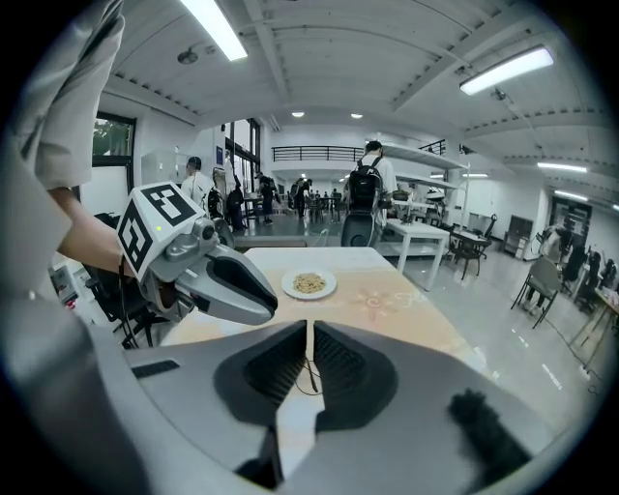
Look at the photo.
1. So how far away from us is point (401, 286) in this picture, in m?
0.38 metres
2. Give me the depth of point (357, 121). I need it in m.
4.28 metres
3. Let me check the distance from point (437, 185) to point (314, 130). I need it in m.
4.72 metres
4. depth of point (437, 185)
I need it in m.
2.02 metres
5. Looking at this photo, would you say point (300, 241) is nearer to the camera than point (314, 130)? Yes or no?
Yes
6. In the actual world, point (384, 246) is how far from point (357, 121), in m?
4.99 metres
